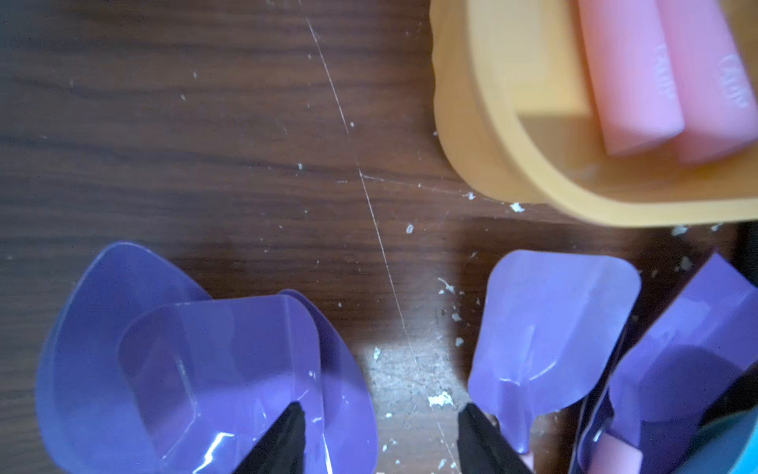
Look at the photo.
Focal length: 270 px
Input: how far sideways is the purple shovel near x=559, y=303 from the tool tip
Answer in a sentence.
Output: The horizontal offset in the image from the tool tip to the purple shovel near x=559, y=303 is 0.093 m right.
Input: How far away along the pointing direction is the purple shovel near x=559, y=303 from the gripper fingertips? Answer in a sentence.
Output: Measured along the approach axis, the fingertips are short of the purple shovel near x=559, y=303 by 0.047 m.
